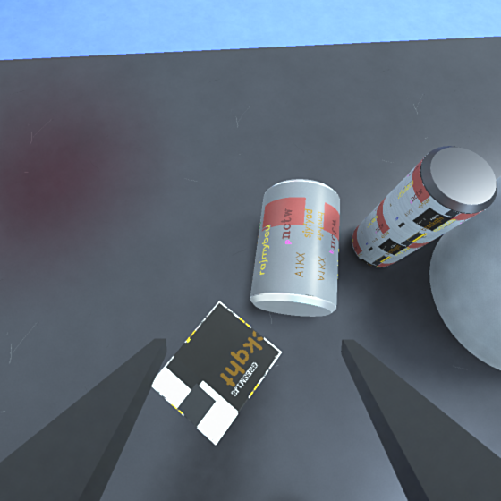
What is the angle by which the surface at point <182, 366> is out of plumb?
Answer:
90 degrees
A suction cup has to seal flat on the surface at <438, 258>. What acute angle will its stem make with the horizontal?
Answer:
14 degrees
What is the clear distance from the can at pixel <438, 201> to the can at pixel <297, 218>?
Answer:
2.7 cm
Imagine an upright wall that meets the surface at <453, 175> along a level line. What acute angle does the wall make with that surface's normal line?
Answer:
0 degrees
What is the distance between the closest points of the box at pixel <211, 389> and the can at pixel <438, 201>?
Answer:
13.7 cm
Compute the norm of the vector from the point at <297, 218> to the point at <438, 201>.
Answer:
10.0 cm
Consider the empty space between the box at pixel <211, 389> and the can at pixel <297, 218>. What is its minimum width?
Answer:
2.3 cm
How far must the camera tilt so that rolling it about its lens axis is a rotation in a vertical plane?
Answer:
70 degrees
